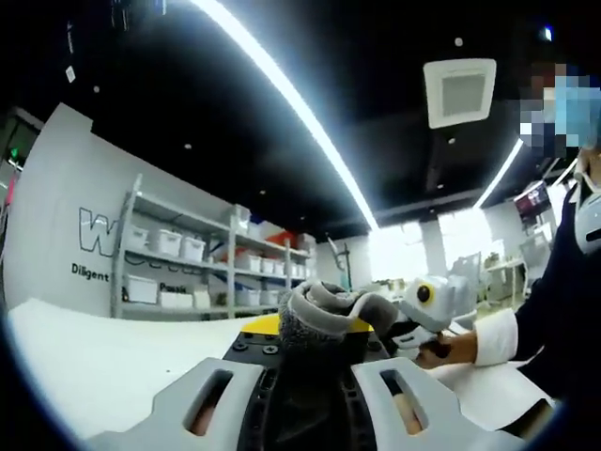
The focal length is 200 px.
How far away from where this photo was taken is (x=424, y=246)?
15.794 feet

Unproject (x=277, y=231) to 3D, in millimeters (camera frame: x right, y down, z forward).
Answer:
(-675, 167, 5056)

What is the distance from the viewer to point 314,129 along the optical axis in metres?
2.014

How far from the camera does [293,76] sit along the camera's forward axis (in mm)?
1552

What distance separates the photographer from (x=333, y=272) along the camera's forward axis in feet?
17.884

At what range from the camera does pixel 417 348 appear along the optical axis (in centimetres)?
15.8

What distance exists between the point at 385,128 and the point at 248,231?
8.455ft

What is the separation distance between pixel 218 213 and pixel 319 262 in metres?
3.418

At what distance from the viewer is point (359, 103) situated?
1881mm

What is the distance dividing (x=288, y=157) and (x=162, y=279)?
8.196ft

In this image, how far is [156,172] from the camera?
2.288 meters

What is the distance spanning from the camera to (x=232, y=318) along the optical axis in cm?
233.7

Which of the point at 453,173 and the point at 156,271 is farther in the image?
the point at 453,173

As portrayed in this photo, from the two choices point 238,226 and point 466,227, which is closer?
point 238,226

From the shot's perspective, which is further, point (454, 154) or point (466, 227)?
point (466, 227)

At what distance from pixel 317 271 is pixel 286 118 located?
447.2cm

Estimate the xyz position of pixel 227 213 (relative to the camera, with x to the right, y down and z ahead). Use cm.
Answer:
(-123.0, -18.2, 305.4)

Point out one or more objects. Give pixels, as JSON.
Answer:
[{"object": "white worktop", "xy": [94, 366]}]
